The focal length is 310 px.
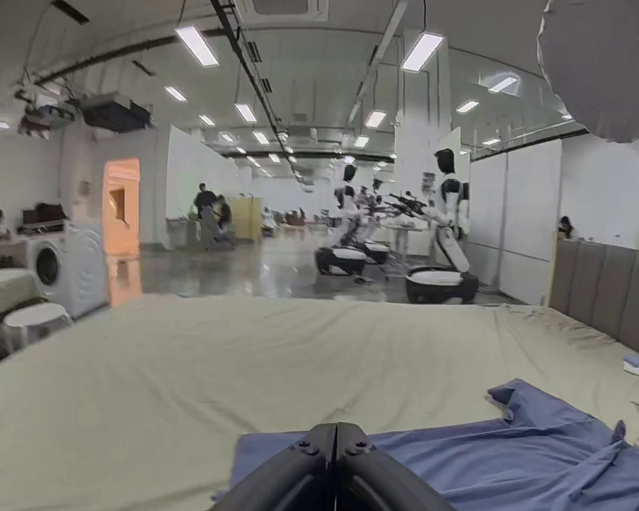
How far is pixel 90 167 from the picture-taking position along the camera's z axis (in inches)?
249.82

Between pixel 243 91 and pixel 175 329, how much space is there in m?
7.84

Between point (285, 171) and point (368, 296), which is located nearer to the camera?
point (368, 296)

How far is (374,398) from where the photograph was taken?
53.4cm

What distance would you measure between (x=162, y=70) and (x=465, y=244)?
813.7 centimetres

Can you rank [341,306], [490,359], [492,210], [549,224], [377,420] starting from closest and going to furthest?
[377,420]
[490,359]
[341,306]
[549,224]
[492,210]

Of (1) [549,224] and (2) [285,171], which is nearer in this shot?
(1) [549,224]

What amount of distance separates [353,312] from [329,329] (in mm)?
222

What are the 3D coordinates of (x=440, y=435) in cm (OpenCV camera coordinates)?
(19.3, 28.4, 40.3)

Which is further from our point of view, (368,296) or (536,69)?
(536,69)

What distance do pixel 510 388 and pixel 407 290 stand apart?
2.53 m

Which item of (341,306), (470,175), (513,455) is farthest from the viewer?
(470,175)

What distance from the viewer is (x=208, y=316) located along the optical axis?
99.9cm

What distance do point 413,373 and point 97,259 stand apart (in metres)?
2.95

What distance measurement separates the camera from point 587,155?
5.83 meters

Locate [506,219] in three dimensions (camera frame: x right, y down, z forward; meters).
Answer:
(2.287, -0.503, 3.304)

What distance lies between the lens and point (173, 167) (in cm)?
685.9

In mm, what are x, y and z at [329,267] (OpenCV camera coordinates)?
(135, 164, 4276)

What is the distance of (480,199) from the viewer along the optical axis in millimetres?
3992

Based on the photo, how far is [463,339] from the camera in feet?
2.75

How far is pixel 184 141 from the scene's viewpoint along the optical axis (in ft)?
23.34

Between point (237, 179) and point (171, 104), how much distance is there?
2868mm

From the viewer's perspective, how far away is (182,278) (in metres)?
4.21
